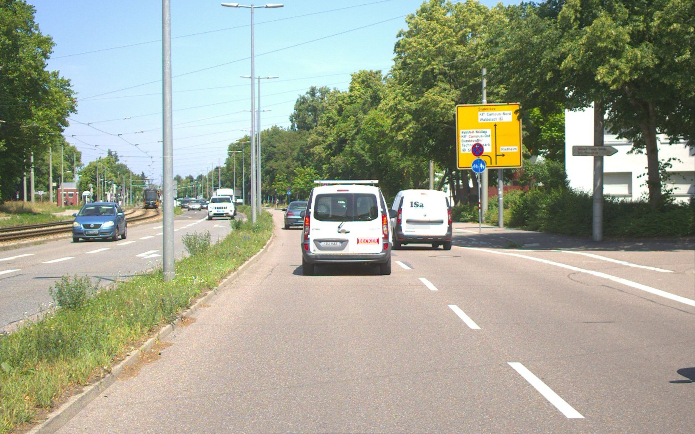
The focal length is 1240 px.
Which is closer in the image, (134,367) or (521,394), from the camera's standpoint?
(521,394)

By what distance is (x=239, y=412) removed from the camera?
348 inches

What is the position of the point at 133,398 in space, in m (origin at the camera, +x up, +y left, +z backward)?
(-1.42, 1.63, -9.52)

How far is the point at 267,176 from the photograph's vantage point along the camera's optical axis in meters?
46.5

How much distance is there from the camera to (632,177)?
65013 mm

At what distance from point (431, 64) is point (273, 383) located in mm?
61800

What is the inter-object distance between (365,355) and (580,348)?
2.36 m

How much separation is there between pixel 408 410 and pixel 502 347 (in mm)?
3990

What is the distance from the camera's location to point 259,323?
48.6 feet

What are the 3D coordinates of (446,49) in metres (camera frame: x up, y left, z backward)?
(9.29, -5.79, -70.89)

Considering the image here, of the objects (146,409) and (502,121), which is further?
(502,121)

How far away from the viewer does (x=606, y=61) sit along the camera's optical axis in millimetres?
36518

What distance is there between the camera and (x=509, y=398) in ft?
31.3

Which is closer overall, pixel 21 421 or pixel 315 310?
pixel 21 421

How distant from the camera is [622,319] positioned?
51.2 ft

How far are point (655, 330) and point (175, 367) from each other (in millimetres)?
6169

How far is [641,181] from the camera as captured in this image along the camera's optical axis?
2550 inches

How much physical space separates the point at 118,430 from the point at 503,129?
5021 cm

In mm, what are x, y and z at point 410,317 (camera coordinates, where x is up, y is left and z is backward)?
(-1314, -820, -15633)

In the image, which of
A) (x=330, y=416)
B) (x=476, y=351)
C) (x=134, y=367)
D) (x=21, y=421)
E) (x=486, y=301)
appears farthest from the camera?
(x=486, y=301)

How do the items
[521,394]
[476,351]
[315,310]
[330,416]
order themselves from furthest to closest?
[315,310] > [476,351] > [521,394] > [330,416]

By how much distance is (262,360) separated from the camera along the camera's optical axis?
37.8 ft

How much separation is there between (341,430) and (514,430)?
1149 mm
